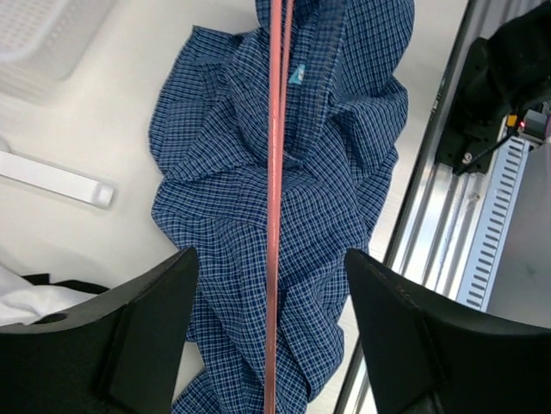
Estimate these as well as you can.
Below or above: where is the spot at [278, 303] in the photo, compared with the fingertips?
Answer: below
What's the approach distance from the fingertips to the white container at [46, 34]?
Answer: around 29.5 centimeters
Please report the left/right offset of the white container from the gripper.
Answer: 25.0 centimeters to the left
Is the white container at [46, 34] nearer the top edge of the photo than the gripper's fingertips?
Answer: yes
